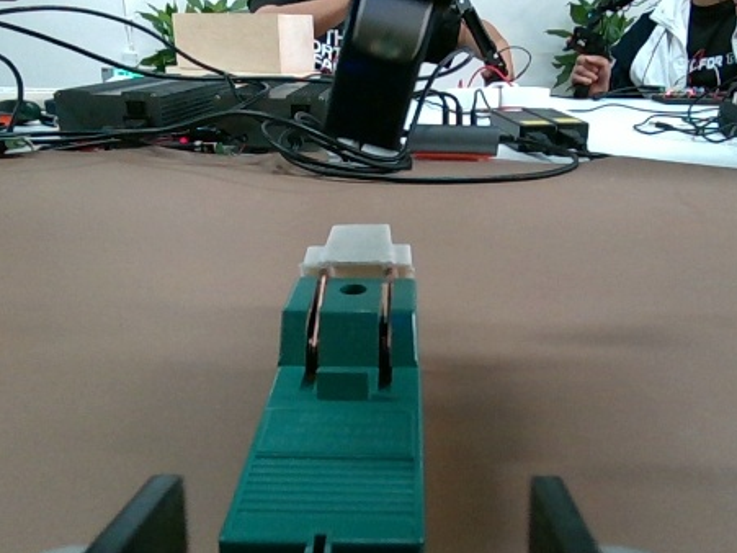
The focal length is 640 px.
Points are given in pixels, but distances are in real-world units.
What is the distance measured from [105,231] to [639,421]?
1.130 feet

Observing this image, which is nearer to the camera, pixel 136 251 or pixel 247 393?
pixel 247 393

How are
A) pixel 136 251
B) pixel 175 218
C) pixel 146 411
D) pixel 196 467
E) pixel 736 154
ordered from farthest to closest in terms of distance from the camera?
pixel 736 154 → pixel 175 218 → pixel 136 251 → pixel 146 411 → pixel 196 467

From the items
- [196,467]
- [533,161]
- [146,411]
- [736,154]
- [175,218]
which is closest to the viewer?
[196,467]

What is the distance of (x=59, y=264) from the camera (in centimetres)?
36.7

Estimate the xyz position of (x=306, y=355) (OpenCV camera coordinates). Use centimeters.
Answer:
(-1.8, 2.4, 19.2)

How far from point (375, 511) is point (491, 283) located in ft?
0.701

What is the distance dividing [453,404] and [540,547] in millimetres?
93

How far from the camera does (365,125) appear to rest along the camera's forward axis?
21.2 centimetres

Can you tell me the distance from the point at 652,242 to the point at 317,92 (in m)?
0.440

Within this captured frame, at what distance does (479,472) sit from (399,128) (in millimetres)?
114

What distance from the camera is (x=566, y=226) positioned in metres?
0.427

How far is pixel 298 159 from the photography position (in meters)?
0.564

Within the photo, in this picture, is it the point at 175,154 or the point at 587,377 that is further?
the point at 175,154

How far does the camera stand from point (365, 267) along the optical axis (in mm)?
218

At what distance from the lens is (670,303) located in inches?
12.11

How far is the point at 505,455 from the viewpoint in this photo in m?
0.201

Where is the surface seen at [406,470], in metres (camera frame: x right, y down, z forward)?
(0.009, 0.046, 0.150)

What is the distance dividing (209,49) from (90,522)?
43.18 inches

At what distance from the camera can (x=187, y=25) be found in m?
1.159

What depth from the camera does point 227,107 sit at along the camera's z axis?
0.677m

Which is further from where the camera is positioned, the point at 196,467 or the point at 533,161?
the point at 533,161

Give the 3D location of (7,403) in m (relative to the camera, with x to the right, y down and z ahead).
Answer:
(-0.130, 0.046, 0.236)
